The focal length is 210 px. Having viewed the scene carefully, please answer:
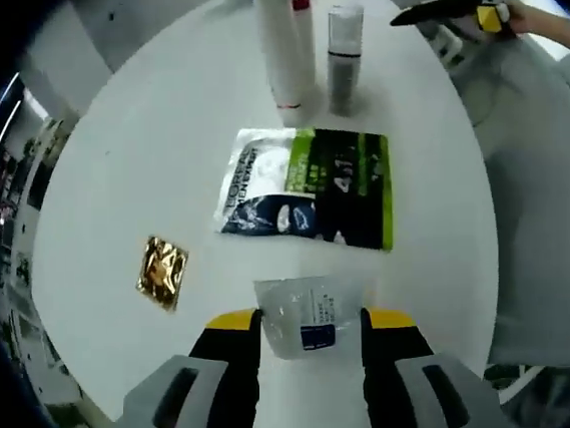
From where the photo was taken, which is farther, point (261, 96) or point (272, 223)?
point (261, 96)

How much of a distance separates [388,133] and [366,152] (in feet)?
0.14

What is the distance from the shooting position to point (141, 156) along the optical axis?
0.25 meters

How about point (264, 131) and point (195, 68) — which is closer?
point (264, 131)

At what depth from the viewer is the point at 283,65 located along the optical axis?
140 mm

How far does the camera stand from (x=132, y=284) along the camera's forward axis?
0.19m

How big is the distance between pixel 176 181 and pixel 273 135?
0.399 feet

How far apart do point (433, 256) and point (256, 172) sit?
179 mm

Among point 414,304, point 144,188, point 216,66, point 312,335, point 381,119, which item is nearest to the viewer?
point 312,335

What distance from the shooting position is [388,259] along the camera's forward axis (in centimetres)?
15.7

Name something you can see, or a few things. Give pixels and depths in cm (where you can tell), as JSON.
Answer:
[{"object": "green-and-black pouch", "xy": [309, 186], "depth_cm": 18.5}, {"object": "small clear plastic sachet", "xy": [307, 319]}]

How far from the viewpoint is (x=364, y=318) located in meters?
0.09

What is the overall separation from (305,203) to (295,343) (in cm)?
11.1

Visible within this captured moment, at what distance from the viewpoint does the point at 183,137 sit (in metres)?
0.24

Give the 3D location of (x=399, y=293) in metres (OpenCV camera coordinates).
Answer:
(0.092, 0.064, 0.145)

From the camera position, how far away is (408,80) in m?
0.23

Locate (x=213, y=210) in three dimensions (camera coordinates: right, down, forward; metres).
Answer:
(-0.069, -0.003, 0.198)

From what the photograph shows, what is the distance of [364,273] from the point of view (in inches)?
6.16
